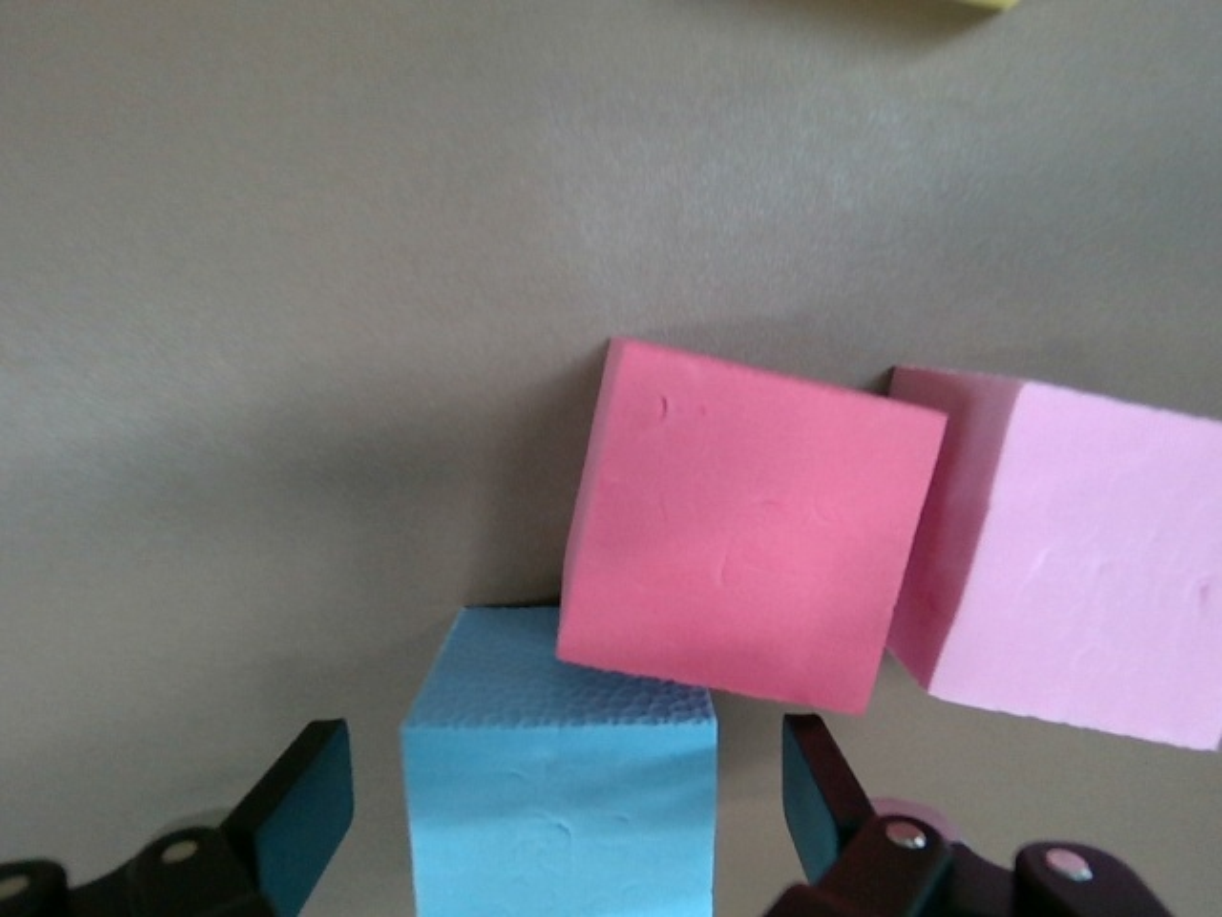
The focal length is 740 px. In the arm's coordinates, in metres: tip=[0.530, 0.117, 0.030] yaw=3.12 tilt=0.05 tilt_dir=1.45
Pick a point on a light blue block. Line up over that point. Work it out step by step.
Light blue block: at (558, 791)
Where the gripper would land: (567, 730)
Offset right in the picture ≈ 0.000 m
Offset up in the picture ≈ 0.003 m
Picture right, in the arm's axes = (cos(yaw), sin(yaw)) = (cos(3.12), sin(3.12)) = (-1.000, 0.022)
Picture up, in the arm's axes = (-sin(yaw), cos(yaw)) = (-0.022, -1.000)
Move = offset right × picture right + offset up × picture up = 0.000 × (-1.000, 0.022) + 0.003 × (-0.022, -1.000) = (0.000, -0.003) m
New position = tip + move = (0.530, 0.117) + (0.000, -0.003) = (0.530, 0.114) m
Distance to move = √(0.000² + (-0.003)²) = 0.003 m
Already lined up (within 0.02 m)? 0.003 < 0.02, so yes
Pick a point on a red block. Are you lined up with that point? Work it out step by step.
Red block: at (745, 522)
Where the gripper would land: (567, 730)
Offset right in the picture ≈ 0.034 m
Offset up in the picture ≈ 0.053 m
Picture right, in the arm's axes = (cos(yaw), sin(yaw)) = (cos(3.12), sin(3.12)) = (-1.000, 0.022)
Picture up, in the arm's axes = (-sin(yaw), cos(yaw)) = (-0.022, -1.000)
Move = offset right × picture right + offset up × picture up = 0.034 × (-1.000, 0.022) + 0.053 × (-0.022, -1.000) = (-0.035, -0.052) m
New position = tip + move = (0.530, 0.117) + (-0.035, -0.052) = (0.495, 0.065) m
Distance to move = √((-0.035)² + (-0.052)²) = 0.063 m
Lined up (within 0.02 m)? 0.063 ≥ 0.02, so no
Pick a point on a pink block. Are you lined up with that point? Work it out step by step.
Pink block: at (1070, 554)
Where the gripper would land: (567, 730)
Offset right in the picture ≈ 0.094 m
Offset up in the picture ≈ 0.046 m
Picture right, in the arm's axes = (cos(yaw), sin(yaw)) = (cos(3.12), sin(3.12)) = (-1.000, 0.022)
Picture up, in the arm's axes = (-sin(yaw), cos(yaw)) = (-0.022, -1.000)
Move = offset right × picture right + offset up × picture up = 0.094 × (-1.000, 0.022) + 0.046 × (-0.022, -1.000) = (-0.095, -0.044) m
New position = tip + move = (0.530, 0.117) + (-0.095, -0.044) = (0.435, 0.073) m
Distance to move = √((-0.095)² + (-0.044)²) = 0.105 m
Lined up (within 0.02 m)? 0.105 ≥ 0.02, so no
